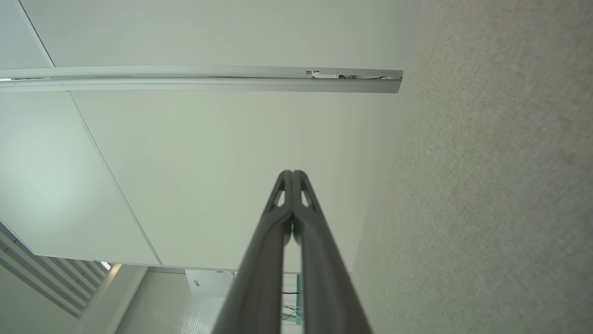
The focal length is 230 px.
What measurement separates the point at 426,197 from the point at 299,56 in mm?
510

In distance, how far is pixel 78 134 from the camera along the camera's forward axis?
32.89 inches

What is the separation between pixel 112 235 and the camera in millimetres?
1157

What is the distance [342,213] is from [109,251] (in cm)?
130.2

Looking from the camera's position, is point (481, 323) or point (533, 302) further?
point (481, 323)

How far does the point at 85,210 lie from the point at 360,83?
1.356m

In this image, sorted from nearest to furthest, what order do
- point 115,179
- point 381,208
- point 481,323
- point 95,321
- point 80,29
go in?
point 481,323 → point 381,208 → point 80,29 → point 115,179 → point 95,321

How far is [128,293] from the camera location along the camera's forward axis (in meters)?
2.635

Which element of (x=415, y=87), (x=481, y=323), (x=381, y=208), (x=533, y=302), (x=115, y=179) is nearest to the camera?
(x=533, y=302)

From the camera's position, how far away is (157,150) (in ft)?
2.774

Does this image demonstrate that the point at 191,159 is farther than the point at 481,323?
Yes

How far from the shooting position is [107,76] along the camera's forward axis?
0.697m

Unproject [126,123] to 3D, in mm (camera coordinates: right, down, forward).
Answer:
(-596, -145, 792)

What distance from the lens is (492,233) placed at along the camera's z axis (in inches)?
6.22

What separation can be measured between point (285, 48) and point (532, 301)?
0.644 m

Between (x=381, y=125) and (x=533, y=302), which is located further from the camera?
(x=381, y=125)

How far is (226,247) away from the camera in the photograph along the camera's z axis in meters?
1.131

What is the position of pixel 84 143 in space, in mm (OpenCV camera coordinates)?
(-818, -81, 856)

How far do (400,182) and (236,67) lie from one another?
0.545m

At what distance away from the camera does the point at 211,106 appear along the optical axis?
0.730 metres

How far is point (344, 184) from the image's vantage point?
84.7 centimetres

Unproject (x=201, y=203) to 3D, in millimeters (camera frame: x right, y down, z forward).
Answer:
(-404, 169, 977)

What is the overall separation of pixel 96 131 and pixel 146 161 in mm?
196
